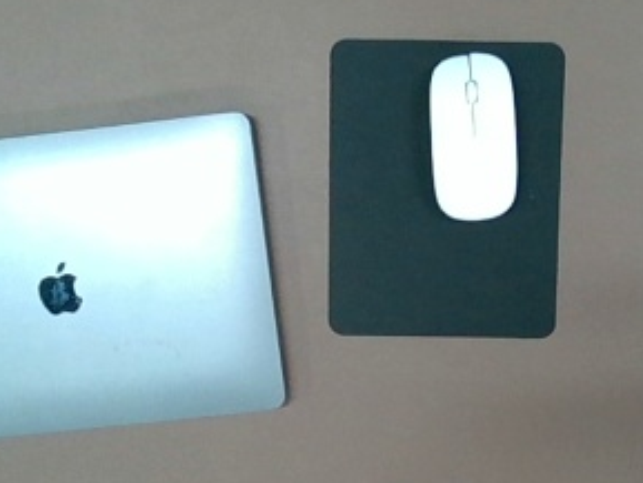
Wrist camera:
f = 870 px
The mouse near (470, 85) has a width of 5.8 cm.
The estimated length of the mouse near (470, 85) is 11.2 cm.
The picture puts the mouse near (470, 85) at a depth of 58.8 cm.
